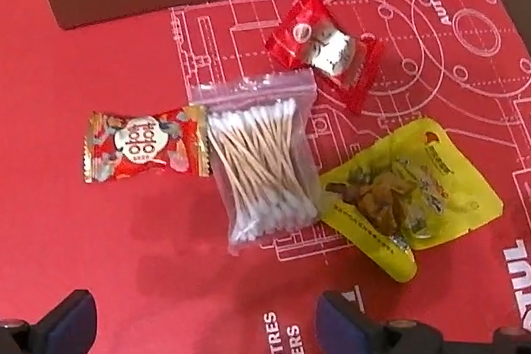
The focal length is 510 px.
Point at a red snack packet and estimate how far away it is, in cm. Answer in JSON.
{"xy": [123, 147], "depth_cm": 27.6}
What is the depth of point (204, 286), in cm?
26.6
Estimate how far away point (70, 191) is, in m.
0.284
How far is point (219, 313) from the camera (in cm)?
26.1
